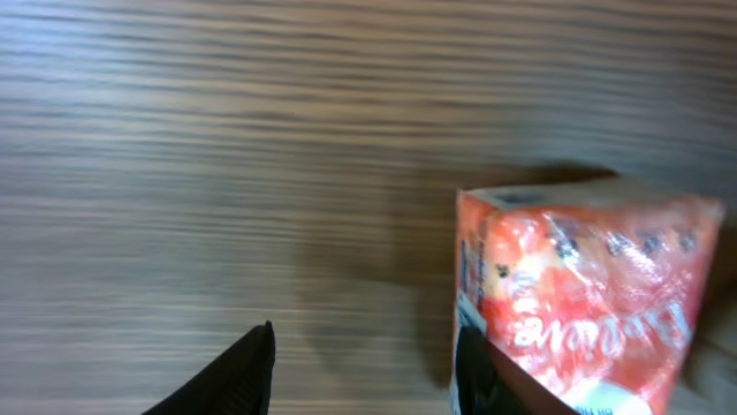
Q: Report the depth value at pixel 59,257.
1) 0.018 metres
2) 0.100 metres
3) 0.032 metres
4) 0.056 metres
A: 2
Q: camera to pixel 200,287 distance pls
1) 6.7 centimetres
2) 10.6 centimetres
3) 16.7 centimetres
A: 2
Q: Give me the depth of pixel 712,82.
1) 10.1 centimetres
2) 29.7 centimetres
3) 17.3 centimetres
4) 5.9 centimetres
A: 1
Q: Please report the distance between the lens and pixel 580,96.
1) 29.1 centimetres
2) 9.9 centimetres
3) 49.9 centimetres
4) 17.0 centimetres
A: 2
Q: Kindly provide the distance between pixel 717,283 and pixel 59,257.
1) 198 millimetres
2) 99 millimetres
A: 1
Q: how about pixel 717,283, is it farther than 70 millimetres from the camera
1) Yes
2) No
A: 1
